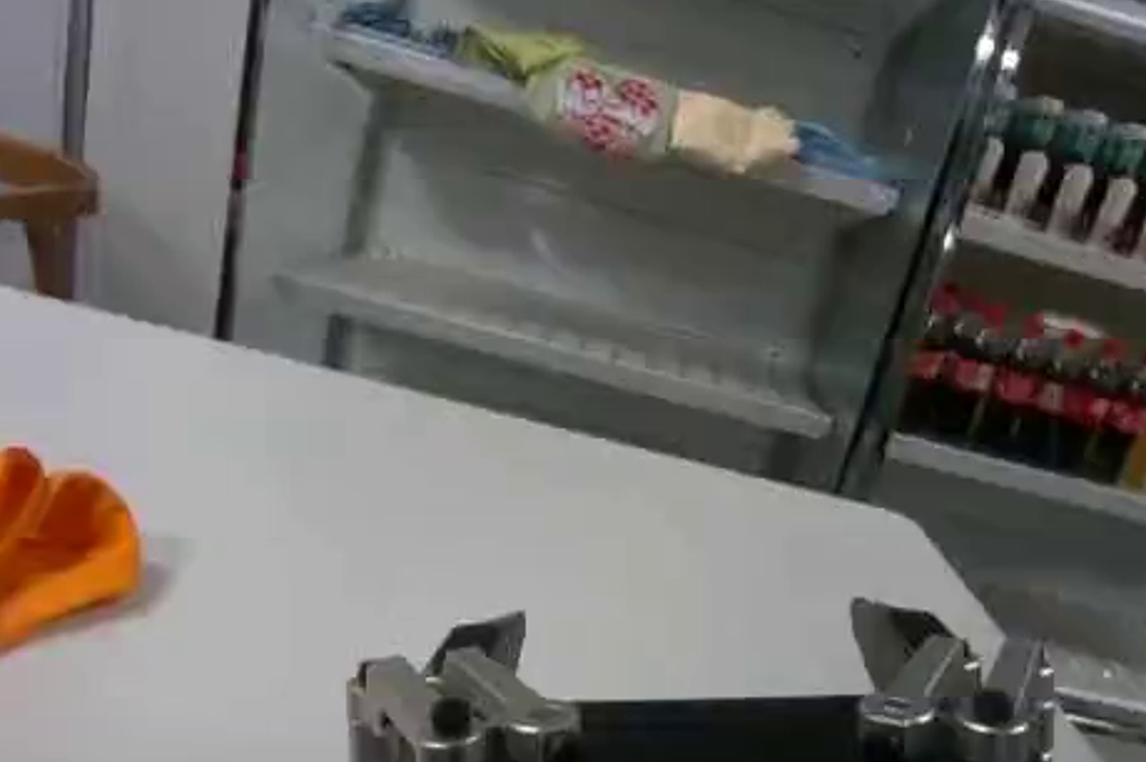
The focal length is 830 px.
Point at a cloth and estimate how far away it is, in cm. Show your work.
Pixel: (733, 138)
Endpoints: (672, 123), (796, 150)
Span in the image = √((796 - 672)² + (150 - 123)²) = 127 px
Actual span ≈ 18.6 cm
Depth = focal length × actual span / span in the image = 830 × 18.6 / 127 = 121.6 cm
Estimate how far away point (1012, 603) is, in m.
1.735
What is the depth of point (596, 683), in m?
0.370
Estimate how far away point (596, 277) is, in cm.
162.9
